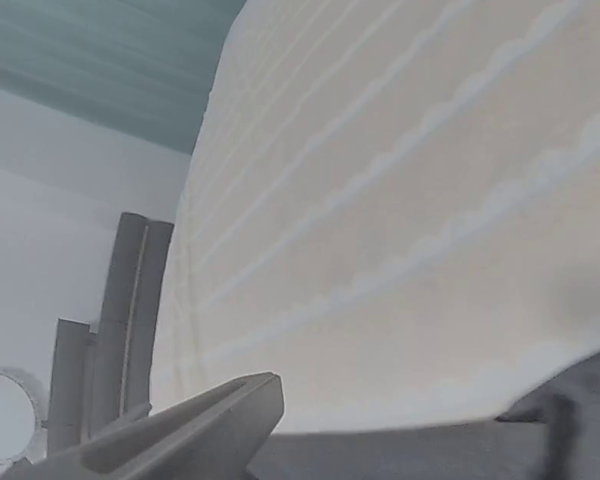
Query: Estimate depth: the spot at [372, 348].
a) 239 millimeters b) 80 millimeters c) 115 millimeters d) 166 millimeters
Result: a
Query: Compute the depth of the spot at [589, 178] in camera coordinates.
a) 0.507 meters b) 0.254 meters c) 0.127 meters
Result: c
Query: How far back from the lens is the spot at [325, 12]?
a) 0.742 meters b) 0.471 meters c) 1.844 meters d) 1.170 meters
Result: b
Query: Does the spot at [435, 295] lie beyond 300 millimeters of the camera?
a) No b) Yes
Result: a
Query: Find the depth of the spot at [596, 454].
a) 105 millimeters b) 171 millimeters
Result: a
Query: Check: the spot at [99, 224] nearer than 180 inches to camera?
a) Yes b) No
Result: a
